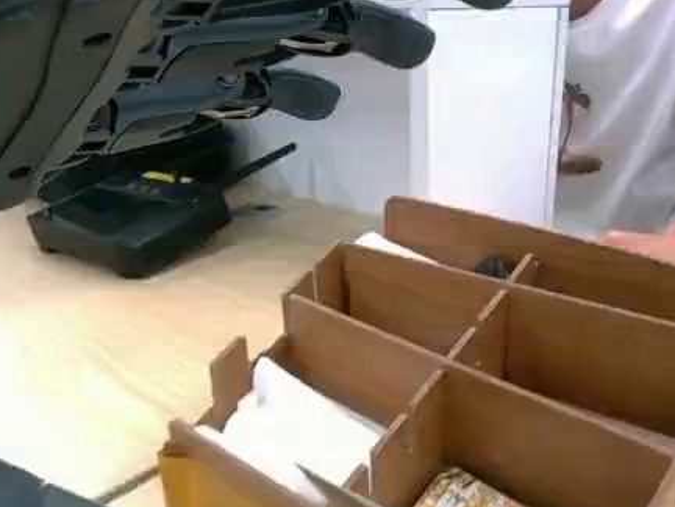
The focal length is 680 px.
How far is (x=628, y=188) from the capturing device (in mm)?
910

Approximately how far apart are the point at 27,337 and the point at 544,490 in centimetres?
44.0

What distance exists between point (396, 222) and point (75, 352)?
286 mm

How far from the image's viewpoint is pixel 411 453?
0.273 m

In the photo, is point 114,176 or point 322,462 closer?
point 322,462

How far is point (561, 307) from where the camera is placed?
28.5cm

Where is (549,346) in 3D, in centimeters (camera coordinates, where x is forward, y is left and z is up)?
(29.4, -9.5, -4.2)

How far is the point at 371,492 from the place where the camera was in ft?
0.854

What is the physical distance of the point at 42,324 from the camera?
0.574 m

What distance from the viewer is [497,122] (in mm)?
554

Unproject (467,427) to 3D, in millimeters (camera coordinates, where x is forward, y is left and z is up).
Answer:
(277, -55, -73)

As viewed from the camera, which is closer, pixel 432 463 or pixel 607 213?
pixel 432 463

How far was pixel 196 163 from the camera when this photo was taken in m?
0.867

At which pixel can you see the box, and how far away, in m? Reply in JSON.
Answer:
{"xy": [674, 298], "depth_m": 0.273}

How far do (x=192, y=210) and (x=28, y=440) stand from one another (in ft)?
1.056

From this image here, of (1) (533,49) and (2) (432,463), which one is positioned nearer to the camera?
(2) (432,463)

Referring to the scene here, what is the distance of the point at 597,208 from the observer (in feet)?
3.081

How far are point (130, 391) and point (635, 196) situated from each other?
2.410ft
